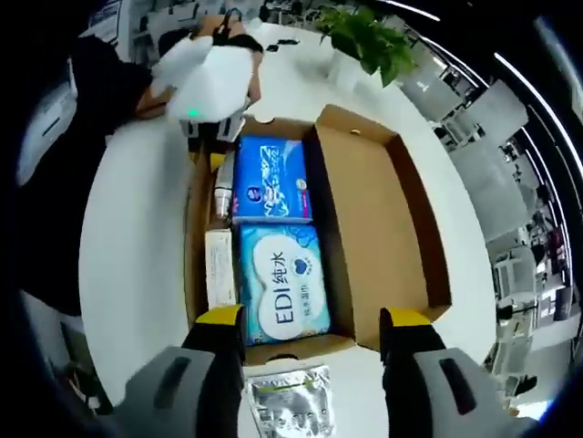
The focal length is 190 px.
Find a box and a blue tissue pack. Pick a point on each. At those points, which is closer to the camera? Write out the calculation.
Box: pixel (221, 291), depth ~ 16.5 cm
Blue tissue pack: pixel (282, 294), depth ~ 18.6 cm
Comparison: 16.5 < 18.6
Closer to the camera: box
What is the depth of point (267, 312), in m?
0.174
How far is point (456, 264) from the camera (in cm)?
39.7
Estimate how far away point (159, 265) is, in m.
0.200
